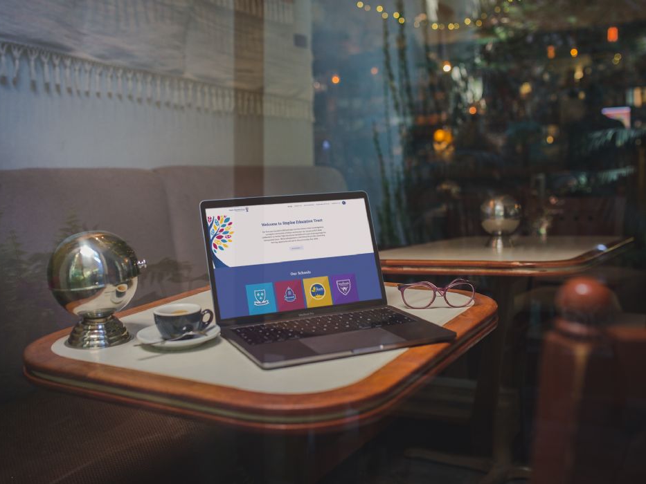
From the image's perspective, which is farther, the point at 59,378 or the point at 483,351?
the point at 483,351

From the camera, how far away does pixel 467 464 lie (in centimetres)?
157

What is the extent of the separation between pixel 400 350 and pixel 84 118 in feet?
3.98

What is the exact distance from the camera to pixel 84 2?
5.25ft

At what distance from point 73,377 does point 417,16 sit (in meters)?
3.24

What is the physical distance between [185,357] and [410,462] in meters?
0.82

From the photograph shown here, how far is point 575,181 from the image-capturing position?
326cm

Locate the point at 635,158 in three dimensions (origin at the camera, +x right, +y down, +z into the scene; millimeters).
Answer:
(1604, -428, 3090)

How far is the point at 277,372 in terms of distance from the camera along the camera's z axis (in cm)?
70

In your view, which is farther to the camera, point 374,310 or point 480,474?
point 480,474

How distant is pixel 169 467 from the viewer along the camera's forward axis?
1150 mm

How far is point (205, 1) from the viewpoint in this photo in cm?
211

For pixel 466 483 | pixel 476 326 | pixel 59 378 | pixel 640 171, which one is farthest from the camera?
pixel 640 171

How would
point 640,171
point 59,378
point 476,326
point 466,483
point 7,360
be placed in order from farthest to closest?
1. point 640,171
2. point 466,483
3. point 7,360
4. point 476,326
5. point 59,378

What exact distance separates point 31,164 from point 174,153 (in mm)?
619

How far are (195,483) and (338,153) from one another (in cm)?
184

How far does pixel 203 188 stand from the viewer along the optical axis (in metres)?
1.93

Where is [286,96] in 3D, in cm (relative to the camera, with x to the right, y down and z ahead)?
(-15, -62, 259)

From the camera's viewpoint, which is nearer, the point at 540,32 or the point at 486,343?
the point at 486,343

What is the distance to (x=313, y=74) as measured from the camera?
274 centimetres

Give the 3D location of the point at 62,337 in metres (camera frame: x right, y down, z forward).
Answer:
(-0.39, 0.14, 0.92)

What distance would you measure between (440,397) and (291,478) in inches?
17.3

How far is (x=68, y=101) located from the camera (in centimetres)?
157
